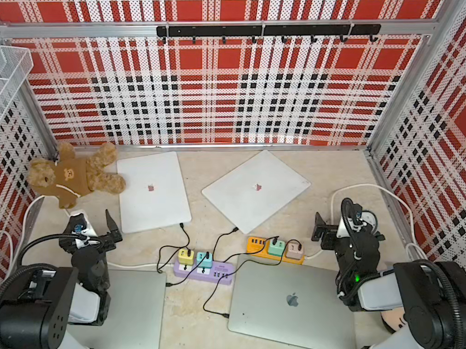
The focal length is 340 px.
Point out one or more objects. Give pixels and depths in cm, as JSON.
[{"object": "black hook rail", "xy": [224, 31], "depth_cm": 89.7}, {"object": "brown teddy bear", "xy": [68, 176], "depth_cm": 104.7}]
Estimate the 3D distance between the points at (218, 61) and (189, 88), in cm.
12.7
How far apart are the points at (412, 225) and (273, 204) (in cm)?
41.8
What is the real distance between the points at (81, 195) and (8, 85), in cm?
39.3
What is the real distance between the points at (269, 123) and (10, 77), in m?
0.826
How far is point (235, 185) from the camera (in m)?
1.127
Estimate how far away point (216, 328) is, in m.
0.840
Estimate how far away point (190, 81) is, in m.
1.082
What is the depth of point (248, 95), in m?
1.128
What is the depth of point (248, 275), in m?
0.919
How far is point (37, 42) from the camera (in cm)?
95.7
